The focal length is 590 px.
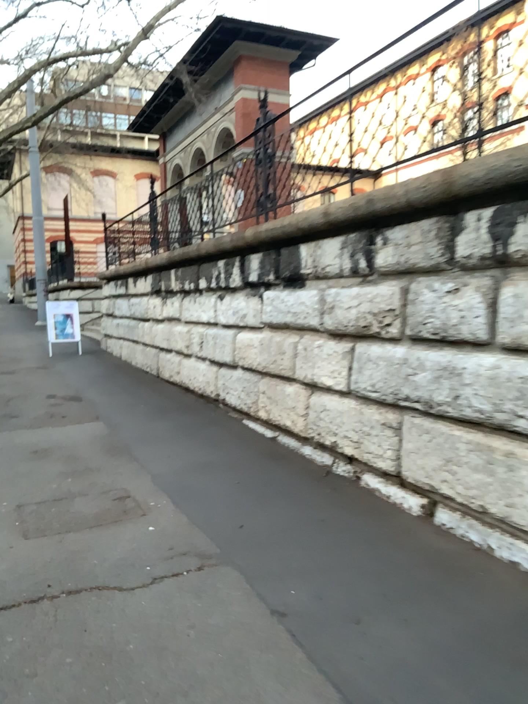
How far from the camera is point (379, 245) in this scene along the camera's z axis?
13.8ft

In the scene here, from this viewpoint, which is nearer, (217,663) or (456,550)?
(217,663)

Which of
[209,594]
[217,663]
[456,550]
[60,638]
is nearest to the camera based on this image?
[217,663]

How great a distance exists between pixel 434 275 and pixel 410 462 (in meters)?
1.21

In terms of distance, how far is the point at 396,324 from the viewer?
4.02 meters

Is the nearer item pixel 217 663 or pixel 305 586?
pixel 217 663

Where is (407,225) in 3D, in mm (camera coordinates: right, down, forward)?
(971, -800, 3955)

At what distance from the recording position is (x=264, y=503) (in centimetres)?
389

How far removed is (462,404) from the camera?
3365 millimetres

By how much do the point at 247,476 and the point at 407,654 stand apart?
2.33m

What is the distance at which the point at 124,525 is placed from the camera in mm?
3488

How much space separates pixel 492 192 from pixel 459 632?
2260mm

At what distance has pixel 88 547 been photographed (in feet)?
10.5

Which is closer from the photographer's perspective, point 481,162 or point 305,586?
point 305,586

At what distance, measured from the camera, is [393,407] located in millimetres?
3967

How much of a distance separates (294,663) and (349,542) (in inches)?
43.6

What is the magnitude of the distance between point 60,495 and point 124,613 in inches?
66.1

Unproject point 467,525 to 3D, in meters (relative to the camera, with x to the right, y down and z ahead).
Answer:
(1.17, 1.03, 3.36)

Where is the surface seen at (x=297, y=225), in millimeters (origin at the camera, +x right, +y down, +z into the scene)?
(285, -993, 4910)

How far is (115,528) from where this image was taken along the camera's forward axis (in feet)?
11.3

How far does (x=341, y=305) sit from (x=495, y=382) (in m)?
1.67

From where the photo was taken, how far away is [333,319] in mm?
4684

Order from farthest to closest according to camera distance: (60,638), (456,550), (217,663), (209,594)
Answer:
1. (456,550)
2. (209,594)
3. (60,638)
4. (217,663)
